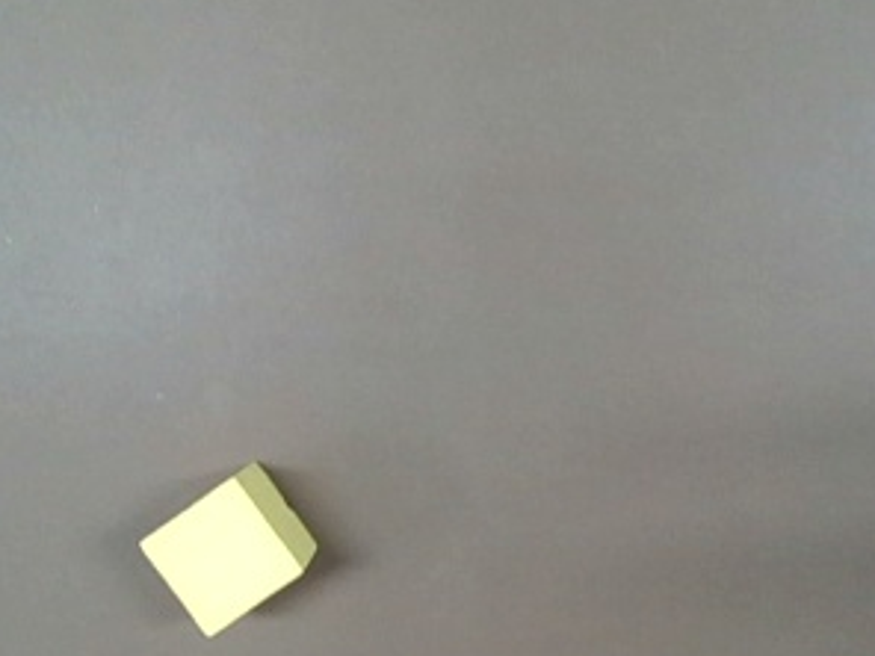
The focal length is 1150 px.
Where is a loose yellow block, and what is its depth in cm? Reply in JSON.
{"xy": [229, 548], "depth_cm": 56.7}
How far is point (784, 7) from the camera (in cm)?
61.0
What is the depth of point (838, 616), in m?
0.642
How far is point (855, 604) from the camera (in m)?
0.641
